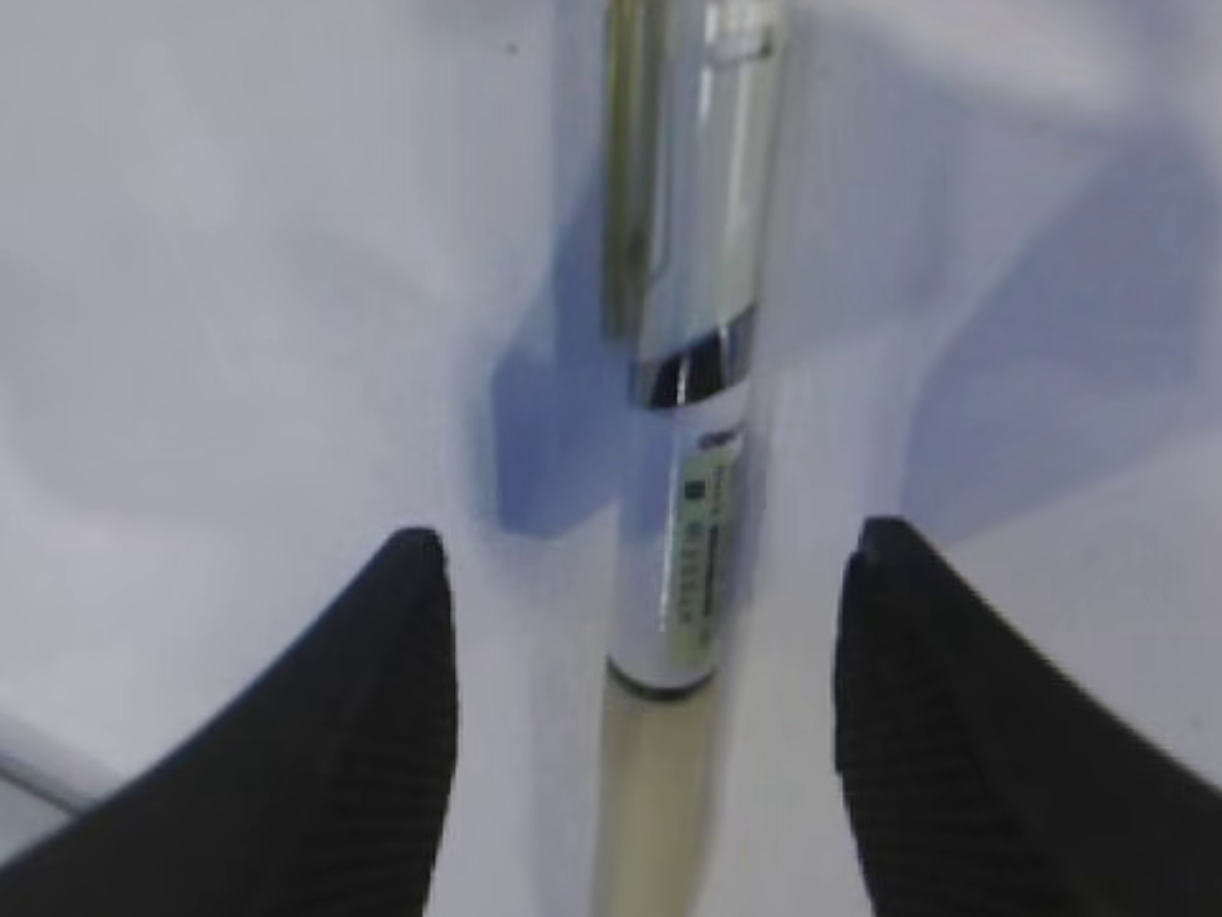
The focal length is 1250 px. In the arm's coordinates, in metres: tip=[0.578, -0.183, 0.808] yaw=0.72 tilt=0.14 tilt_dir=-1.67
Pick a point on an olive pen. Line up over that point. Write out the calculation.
Olive pen: at (696, 398)
Spot straight below the gripper: (638, 547)
Error right in the picture ≈ 0.005 m
Error up in the picture ≈ 0.017 m
Picture right, in the arm's axes = (cos(yaw), sin(yaw)) = (cos(0.72), sin(0.72)) = (0.752, 0.659)
Picture up, in the arm's axes = (-sin(yaw), cos(yaw)) = (-0.659, 0.752)
Move = error right × picture right + error up × picture up = 0.005 × (0.752, 0.659) + 0.017 × (-0.659, 0.752) = (-0.007, 0.016) m
Goal = tip + move = (0.578, -0.183) + (-0.007, 0.016) = (0.571, -0.167) m
Length of the move = √((-0.007)² + 0.016²) = 0.017 m
Lined up already (within 0.02 m)? 0.017 < 0.02, so yes
